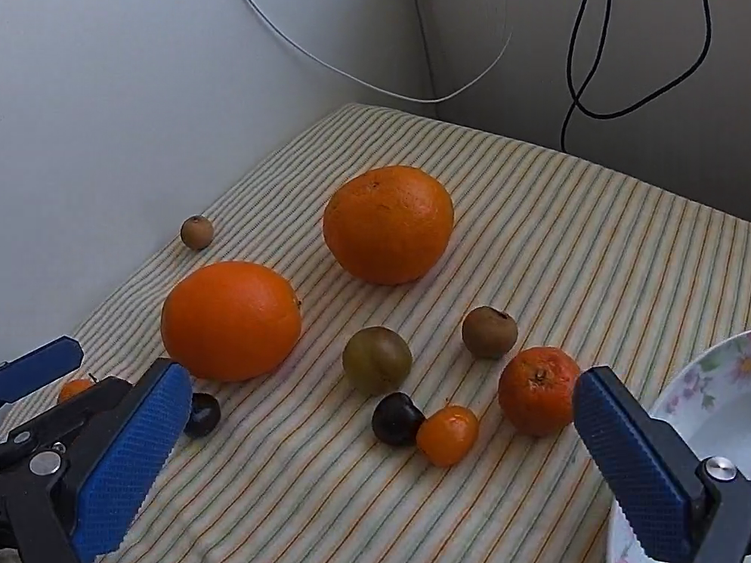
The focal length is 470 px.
Write the position of the medium mandarin relative to the camera as x, y, z, in inches, using the axes x right, y up, z backward. Answer: (2.6, -2.5, -6.8)
